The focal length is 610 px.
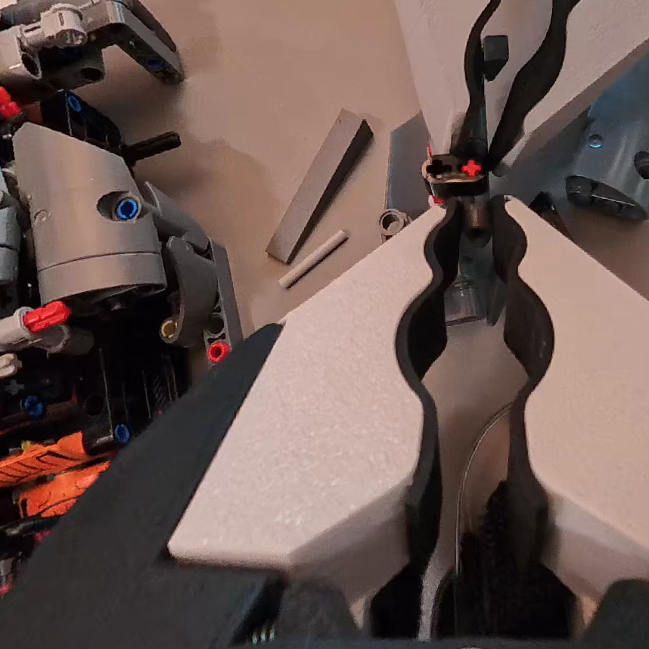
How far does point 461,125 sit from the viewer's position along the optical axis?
127mm

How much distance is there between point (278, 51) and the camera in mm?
203

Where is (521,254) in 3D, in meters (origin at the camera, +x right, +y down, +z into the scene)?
(0.037, -0.013, 0.107)

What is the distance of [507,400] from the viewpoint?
0.523ft

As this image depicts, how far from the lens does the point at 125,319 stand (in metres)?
0.182

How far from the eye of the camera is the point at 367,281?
0.106 metres

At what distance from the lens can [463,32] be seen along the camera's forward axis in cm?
11.0

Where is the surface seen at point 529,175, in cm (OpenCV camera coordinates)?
(6.1, -4.4, 16.7)

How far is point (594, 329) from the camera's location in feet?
0.282

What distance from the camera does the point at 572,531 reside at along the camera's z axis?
0.065 meters

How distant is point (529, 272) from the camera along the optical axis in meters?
0.100

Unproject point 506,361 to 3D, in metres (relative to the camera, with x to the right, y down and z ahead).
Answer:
(0.051, 0.010, 0.161)
